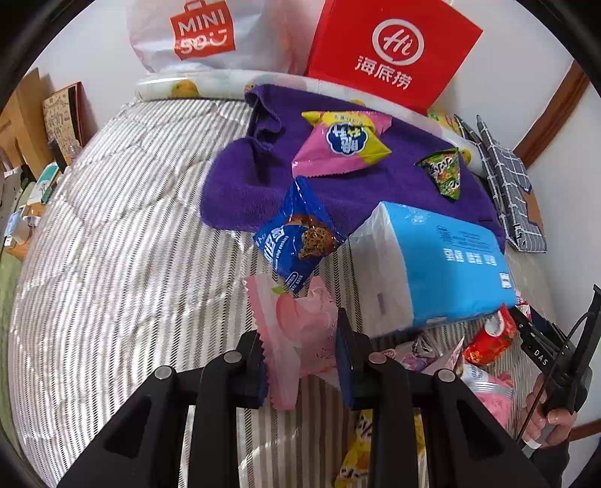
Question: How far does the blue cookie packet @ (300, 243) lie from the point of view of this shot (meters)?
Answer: 0.146

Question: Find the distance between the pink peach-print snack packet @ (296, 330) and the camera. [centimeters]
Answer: 10.0

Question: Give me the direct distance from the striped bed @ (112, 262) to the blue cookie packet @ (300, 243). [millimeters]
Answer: 148

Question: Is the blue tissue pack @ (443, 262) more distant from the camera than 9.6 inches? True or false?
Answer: False.

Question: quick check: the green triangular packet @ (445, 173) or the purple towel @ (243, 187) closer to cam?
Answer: purple towel

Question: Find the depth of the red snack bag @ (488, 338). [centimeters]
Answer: 14.5

